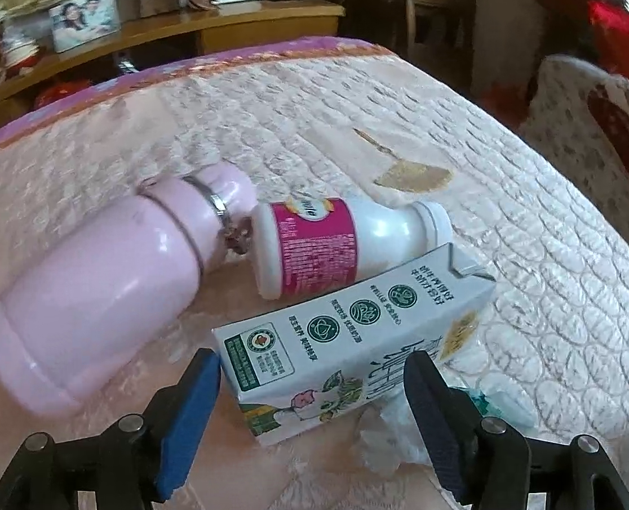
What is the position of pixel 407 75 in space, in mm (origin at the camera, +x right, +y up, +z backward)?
(132, 256, -434)

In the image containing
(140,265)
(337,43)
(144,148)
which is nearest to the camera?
(140,265)

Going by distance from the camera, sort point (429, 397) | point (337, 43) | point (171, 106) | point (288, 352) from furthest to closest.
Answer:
point (337, 43), point (171, 106), point (288, 352), point (429, 397)

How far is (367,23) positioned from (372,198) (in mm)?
1347

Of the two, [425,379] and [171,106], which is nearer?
[425,379]

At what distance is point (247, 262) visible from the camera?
0.669ft

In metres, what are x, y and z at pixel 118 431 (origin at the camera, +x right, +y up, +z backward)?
(-0.048, -0.042, -0.066)

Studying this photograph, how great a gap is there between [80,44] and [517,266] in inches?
55.87

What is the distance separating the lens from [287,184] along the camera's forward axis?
0.838 ft

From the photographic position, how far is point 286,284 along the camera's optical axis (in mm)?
159

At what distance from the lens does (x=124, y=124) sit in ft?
1.07

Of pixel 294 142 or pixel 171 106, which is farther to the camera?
pixel 171 106

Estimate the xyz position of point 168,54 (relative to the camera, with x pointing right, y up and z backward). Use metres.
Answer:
(-0.536, 0.753, -1.051)

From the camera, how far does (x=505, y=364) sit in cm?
16.6

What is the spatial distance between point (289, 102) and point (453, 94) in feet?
0.75

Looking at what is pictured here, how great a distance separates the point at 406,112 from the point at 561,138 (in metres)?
0.68

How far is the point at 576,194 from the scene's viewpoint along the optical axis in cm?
28.1

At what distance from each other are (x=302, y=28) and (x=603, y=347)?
4.303 feet

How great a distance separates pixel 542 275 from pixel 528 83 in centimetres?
146.1

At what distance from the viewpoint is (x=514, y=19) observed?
1082 mm

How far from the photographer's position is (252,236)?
6.25 inches

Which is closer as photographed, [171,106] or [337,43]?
[171,106]

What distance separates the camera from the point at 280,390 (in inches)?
4.15
